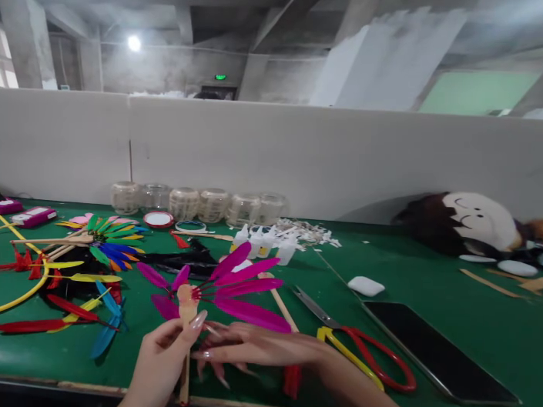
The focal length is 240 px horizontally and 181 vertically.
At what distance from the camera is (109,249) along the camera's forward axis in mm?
413

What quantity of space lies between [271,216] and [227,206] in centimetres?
14.8

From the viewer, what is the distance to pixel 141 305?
31.5 cm

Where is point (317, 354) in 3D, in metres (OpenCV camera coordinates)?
(0.043, 0.192, 0.253)

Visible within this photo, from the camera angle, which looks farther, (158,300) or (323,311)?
(323,311)

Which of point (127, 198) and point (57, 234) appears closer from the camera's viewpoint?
point (57, 234)

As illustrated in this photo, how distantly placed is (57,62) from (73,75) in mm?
487

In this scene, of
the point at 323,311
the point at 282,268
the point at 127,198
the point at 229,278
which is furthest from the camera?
the point at 127,198

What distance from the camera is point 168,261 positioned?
0.443 m

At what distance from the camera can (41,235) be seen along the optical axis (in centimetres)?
41.6

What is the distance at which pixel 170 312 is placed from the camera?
0.843ft

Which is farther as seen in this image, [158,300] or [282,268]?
[282,268]

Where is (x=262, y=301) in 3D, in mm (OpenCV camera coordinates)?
(-10, 221, 422)

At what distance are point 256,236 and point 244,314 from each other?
0.313m

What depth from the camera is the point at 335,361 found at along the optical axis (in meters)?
0.253

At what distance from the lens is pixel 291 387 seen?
0.928 feet

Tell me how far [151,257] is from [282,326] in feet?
1.100

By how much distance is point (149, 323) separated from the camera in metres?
0.290

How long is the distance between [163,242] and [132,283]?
6.68 inches

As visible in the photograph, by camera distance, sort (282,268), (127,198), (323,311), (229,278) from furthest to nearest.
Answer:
(127,198) > (282,268) > (323,311) > (229,278)

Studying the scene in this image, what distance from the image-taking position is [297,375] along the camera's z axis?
0.301m

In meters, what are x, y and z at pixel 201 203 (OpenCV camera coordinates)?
(-0.181, -0.002, 0.657)

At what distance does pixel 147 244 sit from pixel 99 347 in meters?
0.290
